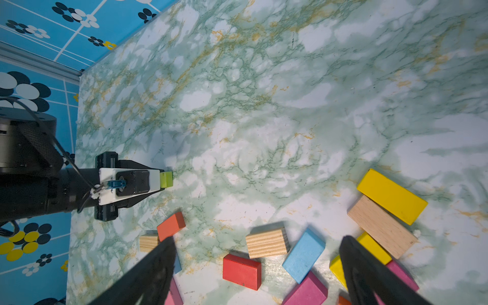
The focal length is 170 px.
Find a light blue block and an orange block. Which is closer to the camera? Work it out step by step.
Light blue block: pixel (307, 250), depth: about 21.2 cm
Orange block: pixel (173, 224), depth: about 30.7 cm
Depths: 21.2 < 30.7
Answer: light blue block
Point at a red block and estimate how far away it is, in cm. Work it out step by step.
Location: (241, 272)
Opposite edges: (223, 266), (261, 277)
Size in pixels = sqrt((261 - 223)^2 + (277 - 266)^2) = 40 px
Real size: about 5.9 cm
Distance = focal length * real size / size in pixels = 170 * 5.9 / 40 = 25.1 cm
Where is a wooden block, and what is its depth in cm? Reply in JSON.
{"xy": [397, 199], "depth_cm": 18.0}
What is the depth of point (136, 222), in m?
0.37
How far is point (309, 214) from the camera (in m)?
0.23
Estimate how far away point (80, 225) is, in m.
0.48
